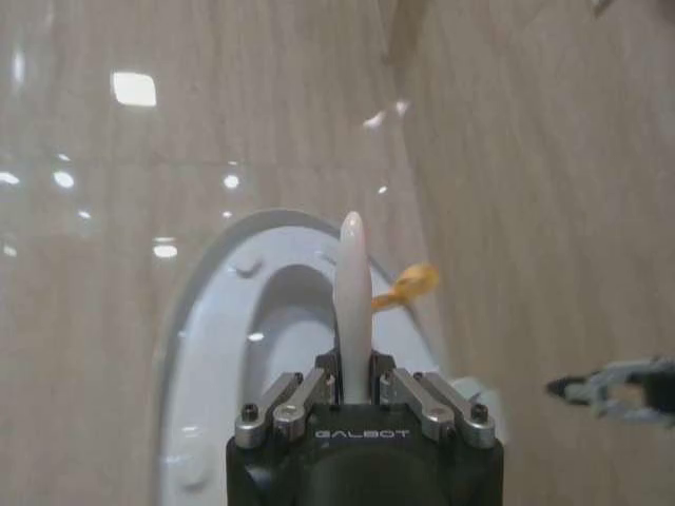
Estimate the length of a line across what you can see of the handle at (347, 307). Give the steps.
Physical size ≈ 2.0 cm
Edge pixels: (335, 308), (371, 307)
Apparent size = √((371 − 335)² + (308 − 307)²) = 36 px
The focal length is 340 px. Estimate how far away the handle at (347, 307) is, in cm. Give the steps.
Depth = focal length × physical size ÷ apparent size = 340 × 2.0 ÷ 36 = 18.9 cm
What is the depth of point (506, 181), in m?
0.719
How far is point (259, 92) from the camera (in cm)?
98.9
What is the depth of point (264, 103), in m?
0.980
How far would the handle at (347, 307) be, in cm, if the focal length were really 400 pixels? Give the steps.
Depth = focal length × physical size ÷ apparent size = 400 × 2.0 ÷ 36 = 22.2 cm
